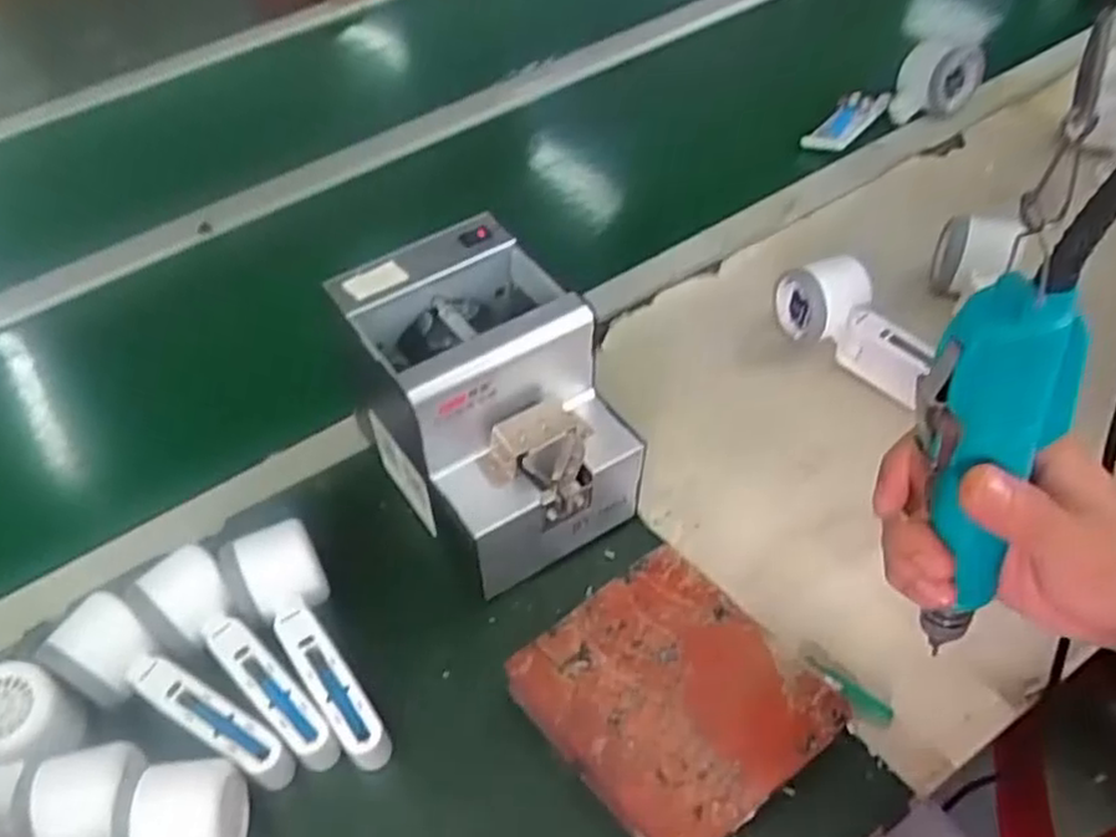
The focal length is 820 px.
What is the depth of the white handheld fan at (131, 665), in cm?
47.5
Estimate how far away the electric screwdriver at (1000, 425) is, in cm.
33.0
